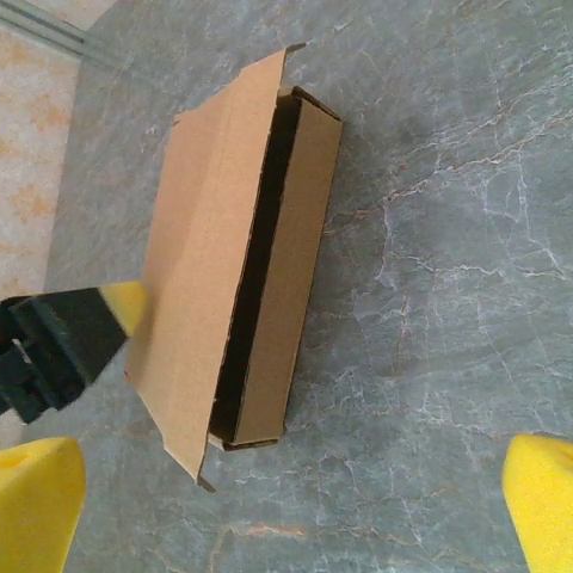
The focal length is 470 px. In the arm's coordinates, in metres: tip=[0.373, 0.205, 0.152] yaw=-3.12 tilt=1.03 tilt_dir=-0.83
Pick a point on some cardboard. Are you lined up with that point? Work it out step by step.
Cardboard: pixel (240, 209)
Going straight down, the gripper lands at: (543, 430)
Error right in the image ≈ -0.096 m
Error up in the image ≈ 0.100 m
Image right, in the arm's axes = (cos(yaw), sin(yaw)) = (cos(-3.12), sin(-3.12)) = (-1.000, -0.022)
Image up, in the arm's axes = (-sin(yaw), cos(yaw)) = (0.022, -1.000)
Move = error right × image right + error up × image up = -0.096 × (-1.000, -0.022) + 0.100 × (0.022, -1.000) = (0.098, -0.098) m
Goal = tip + move = (0.373, 0.205) + (0.098, -0.098) = (0.471, 0.107) m
Distance to move = √(0.098² + (-0.098)²) = 0.139 m
Lined up (within 0.02 m)? 0.139 ≥ 0.02, so no
